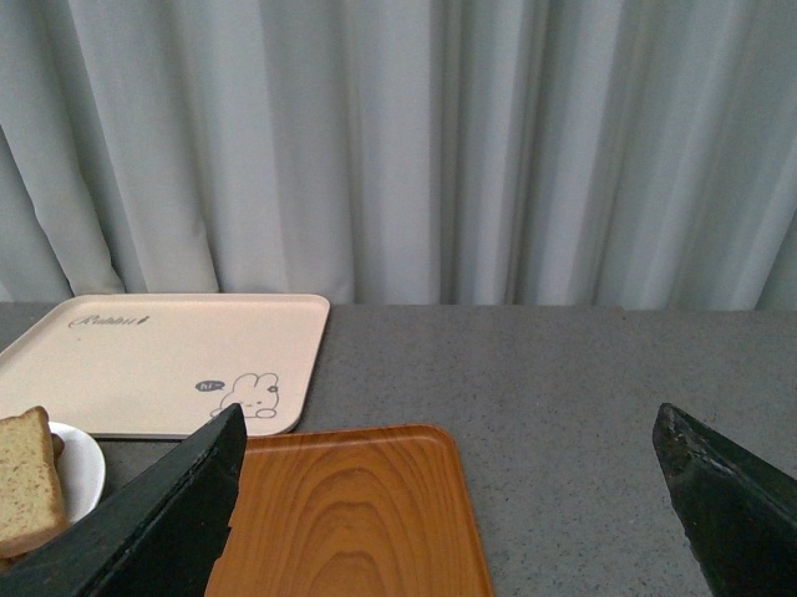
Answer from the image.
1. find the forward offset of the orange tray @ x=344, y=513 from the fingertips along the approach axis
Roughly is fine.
Roughly 19 cm ahead of the tips.
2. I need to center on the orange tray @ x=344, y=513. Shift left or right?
Easy: left.
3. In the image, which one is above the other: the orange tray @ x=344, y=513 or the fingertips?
In the image, the fingertips are above the orange tray @ x=344, y=513.
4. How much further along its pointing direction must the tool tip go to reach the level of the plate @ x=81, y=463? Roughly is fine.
Roughly 22 cm ahead of the tips.
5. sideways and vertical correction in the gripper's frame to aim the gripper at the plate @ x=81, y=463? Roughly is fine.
In the tool frame, pointing the fingers straight at the plate @ x=81, y=463 calls for a shift of 28 cm to the left and 26 cm down.
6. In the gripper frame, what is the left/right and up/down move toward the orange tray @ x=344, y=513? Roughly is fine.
It's 5 cm to the left and 28 cm down.
